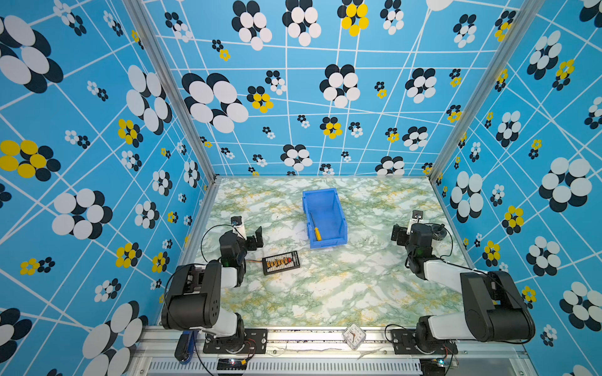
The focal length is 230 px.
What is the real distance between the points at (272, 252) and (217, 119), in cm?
62.4
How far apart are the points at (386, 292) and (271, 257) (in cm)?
45.4
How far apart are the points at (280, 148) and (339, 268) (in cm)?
62.3
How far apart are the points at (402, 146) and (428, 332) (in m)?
0.78
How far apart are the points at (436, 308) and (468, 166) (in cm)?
60.7
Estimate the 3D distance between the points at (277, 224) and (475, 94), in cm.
96.3
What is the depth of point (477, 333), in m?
0.45
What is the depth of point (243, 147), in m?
1.13
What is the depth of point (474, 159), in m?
0.96
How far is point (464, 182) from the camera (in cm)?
101.4
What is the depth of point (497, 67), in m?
0.81
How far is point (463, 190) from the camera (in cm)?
102.8
